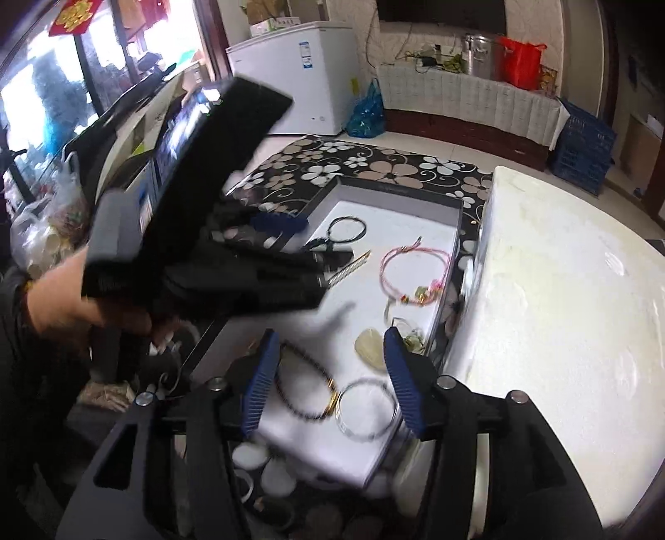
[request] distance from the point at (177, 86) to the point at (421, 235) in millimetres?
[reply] 1337
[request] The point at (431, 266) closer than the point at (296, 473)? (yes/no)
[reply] no
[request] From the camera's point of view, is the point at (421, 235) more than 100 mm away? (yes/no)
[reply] yes
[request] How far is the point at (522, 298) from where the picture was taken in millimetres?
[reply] 115
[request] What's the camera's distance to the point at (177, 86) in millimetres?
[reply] 837
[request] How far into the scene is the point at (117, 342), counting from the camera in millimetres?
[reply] 112
